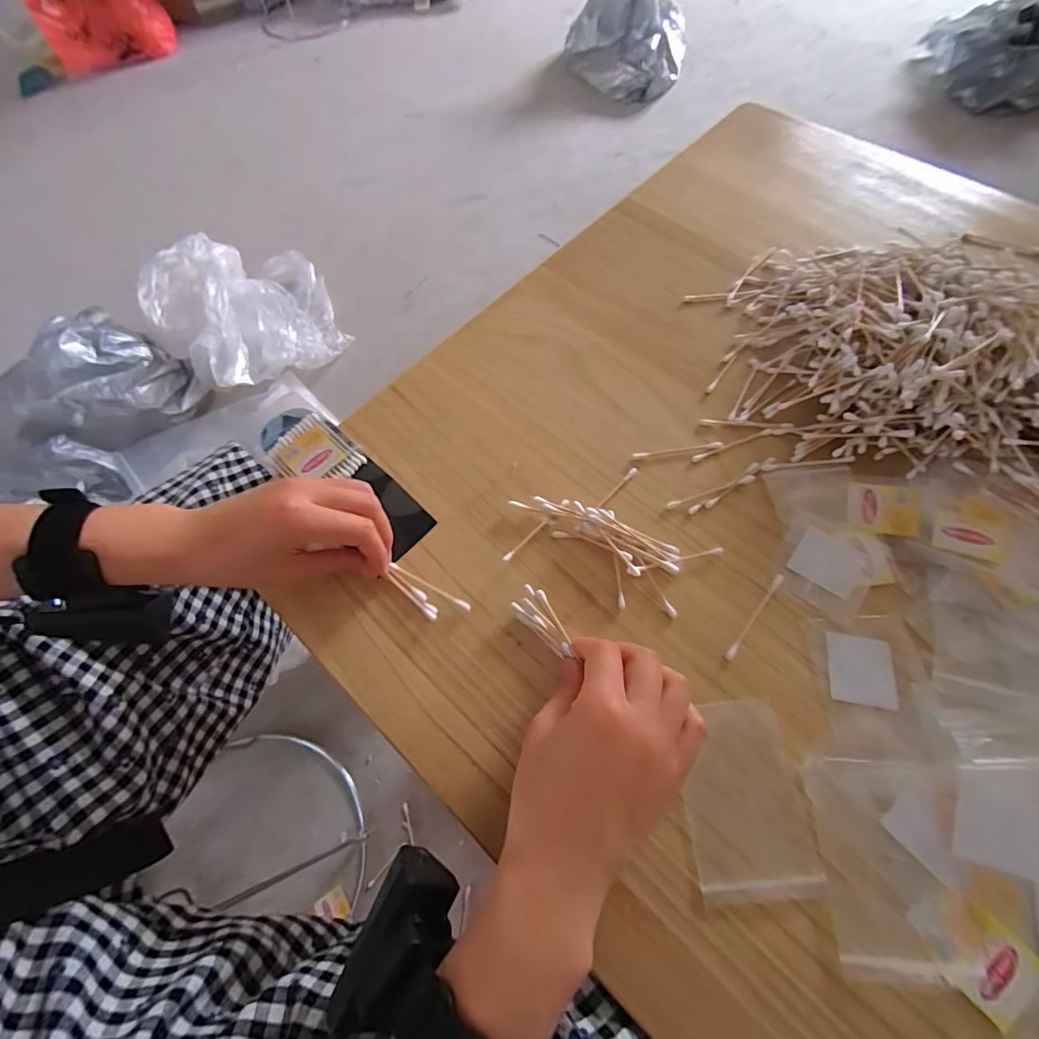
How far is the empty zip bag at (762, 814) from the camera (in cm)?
27.2
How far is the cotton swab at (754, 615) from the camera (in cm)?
31.2
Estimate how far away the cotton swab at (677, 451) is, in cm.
36.0
